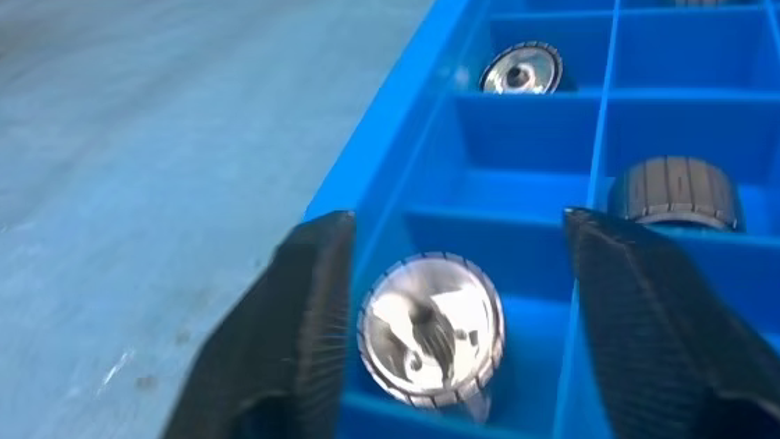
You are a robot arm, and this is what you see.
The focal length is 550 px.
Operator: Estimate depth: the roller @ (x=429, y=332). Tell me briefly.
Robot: About 135mm from the camera.
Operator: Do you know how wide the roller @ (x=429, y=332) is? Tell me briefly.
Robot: Looks like 35mm.
